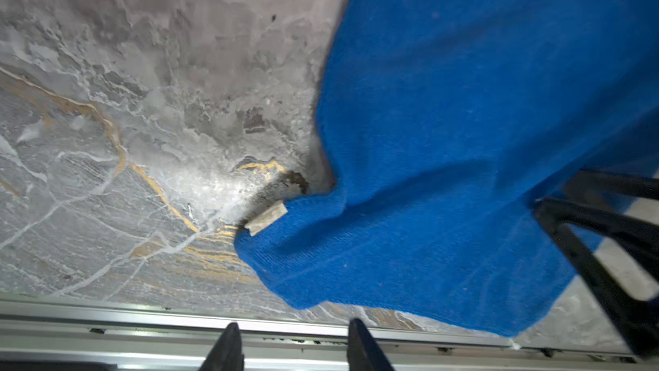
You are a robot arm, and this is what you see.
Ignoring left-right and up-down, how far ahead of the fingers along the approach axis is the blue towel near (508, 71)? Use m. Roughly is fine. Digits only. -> 0.09
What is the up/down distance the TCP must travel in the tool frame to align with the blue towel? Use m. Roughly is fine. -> 0.07 up
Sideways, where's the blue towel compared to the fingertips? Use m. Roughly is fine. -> 0.12 to the right
